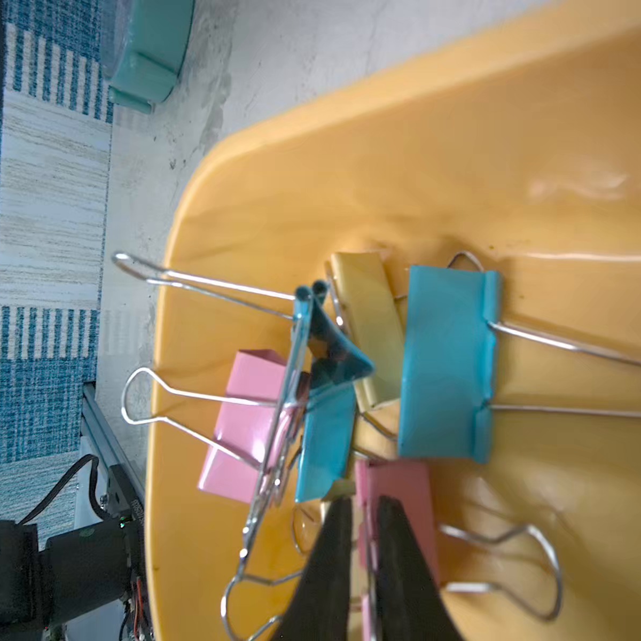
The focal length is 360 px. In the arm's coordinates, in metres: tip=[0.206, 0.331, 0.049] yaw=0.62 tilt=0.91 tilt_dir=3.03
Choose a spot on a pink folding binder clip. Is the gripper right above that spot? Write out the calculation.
Pink folding binder clip: at (396, 483)
Going straight down, the gripper lands at: (411, 501)
Gap right in the picture ≈ 0.000 m
Gap up in the picture ≈ 0.007 m
Picture right, in the arm's axes = (cos(yaw), sin(yaw)) = (cos(0.62), sin(0.62)) = (0.814, 0.581)
Picture up, in the arm's axes = (-sin(yaw), cos(yaw)) = (-0.581, 0.814)
Move = gap right · picture right + gap up · picture up = 0.000 · (0.814, 0.581) + 0.007 · (-0.581, 0.814) = (-0.004, 0.006) m
Goal = tip + move = (0.206, 0.331) + (-0.004, 0.006) = (0.202, 0.337) m
Length of the move = √((-0.004)² + 0.006²) = 0.007 m
Lined up (within 0.02 m)? 0.007 < 0.02, so yes
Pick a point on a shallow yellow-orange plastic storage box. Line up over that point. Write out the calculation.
Shallow yellow-orange plastic storage box: at (577, 139)
Going straight down, the gripper lands at: (411, 501)
Gap right in the picture ≈ 0.055 m
Gap up in the picture ≈ 0.073 m
Picture right, in the arm's axes = (cos(yaw), sin(yaw)) = (cos(0.62), sin(0.62)) = (0.814, 0.581)
Picture up, in the arm's axes = (-sin(yaw), cos(yaw)) = (-0.581, 0.814)
Move = gap right · picture right + gap up · picture up = 0.055 · (0.814, 0.581) + 0.073 · (-0.581, 0.814) = (0.002, 0.091) m
Goal = tip + move = (0.206, 0.331) + (0.002, 0.091) = (0.208, 0.422) m
Length of the move = √(0.002² + 0.091²) = 0.091 m
Lined up before moving (within 0.02 m)? 0.091 ≥ 0.02, so no
